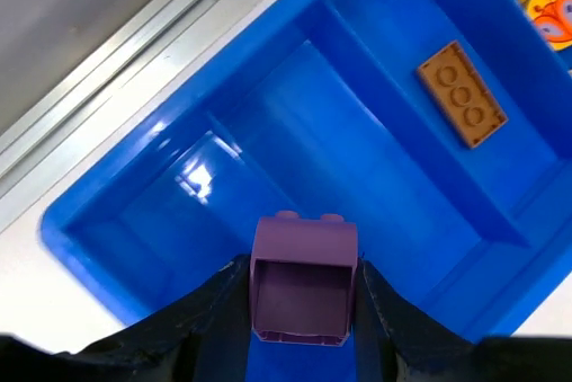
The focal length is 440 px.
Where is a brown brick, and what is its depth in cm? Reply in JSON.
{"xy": [463, 92], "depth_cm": 29.1}
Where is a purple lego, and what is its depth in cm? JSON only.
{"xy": [303, 289], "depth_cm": 13.9}
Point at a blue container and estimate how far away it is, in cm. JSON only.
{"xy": [331, 92], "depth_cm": 28.4}
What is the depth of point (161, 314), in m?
0.094
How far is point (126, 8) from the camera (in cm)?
26.8
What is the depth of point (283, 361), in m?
0.284
